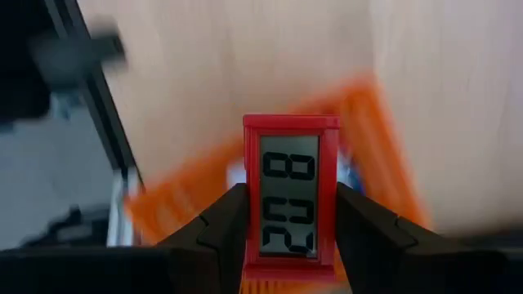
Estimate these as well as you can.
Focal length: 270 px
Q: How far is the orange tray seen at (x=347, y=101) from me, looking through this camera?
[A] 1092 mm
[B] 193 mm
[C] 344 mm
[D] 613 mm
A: B
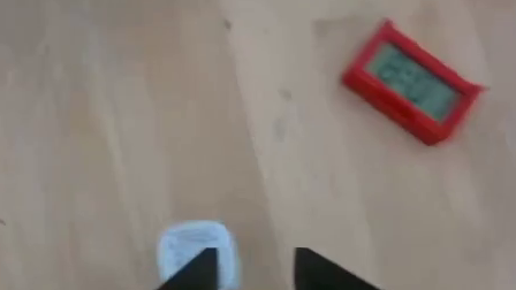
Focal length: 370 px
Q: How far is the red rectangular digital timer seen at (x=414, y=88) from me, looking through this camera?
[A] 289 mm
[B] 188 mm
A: B
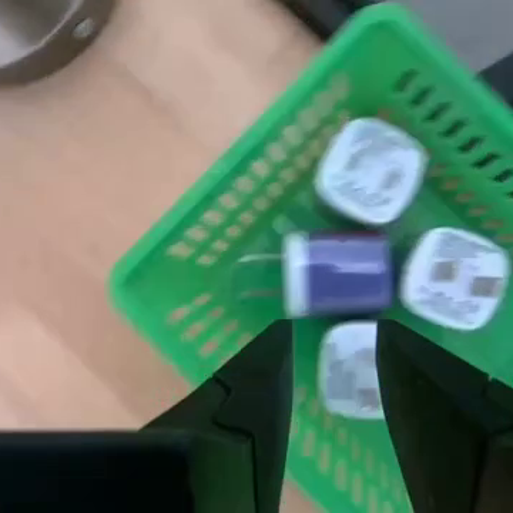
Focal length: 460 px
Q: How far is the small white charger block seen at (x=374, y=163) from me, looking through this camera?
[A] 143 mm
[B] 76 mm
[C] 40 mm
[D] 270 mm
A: A
